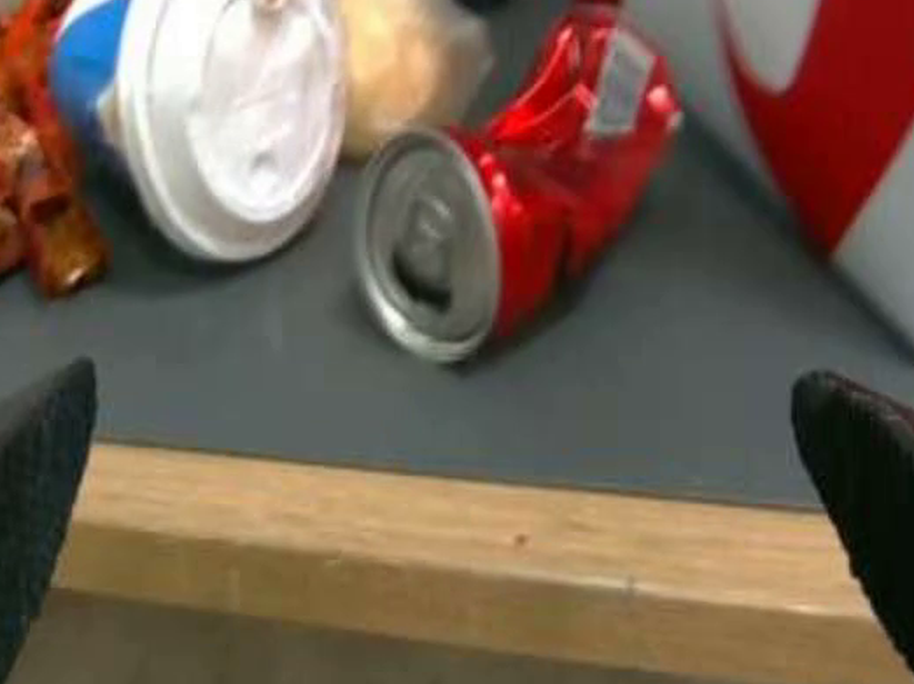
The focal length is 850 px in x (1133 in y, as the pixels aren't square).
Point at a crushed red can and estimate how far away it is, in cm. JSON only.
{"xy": [515, 184], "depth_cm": 24.2}
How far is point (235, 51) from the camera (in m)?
0.276
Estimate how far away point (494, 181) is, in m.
0.238
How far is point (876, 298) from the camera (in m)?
0.267
